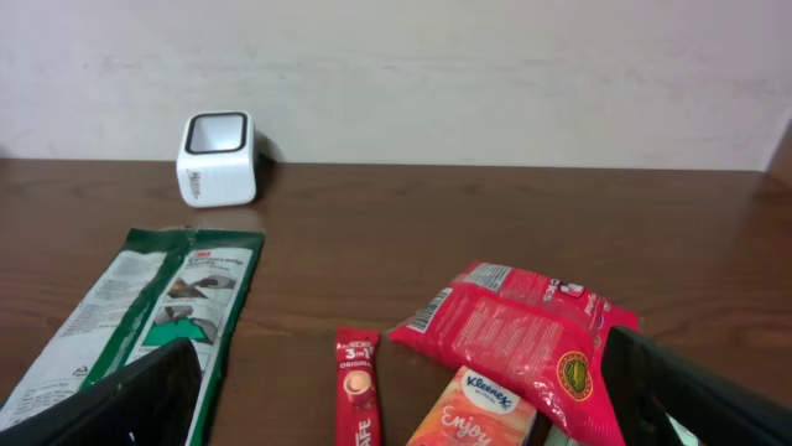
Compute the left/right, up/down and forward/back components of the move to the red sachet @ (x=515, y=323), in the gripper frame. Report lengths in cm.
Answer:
8.4cm right, 10.7cm down and 15.0cm forward
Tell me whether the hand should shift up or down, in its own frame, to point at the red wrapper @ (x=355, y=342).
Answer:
down
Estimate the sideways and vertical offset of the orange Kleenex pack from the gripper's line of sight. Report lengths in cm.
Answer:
5.0cm right and 12.7cm down
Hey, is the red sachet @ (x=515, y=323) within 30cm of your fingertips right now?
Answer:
yes
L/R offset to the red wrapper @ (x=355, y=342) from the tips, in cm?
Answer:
2.8cm left
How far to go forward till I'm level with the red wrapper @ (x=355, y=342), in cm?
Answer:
about 16.2cm
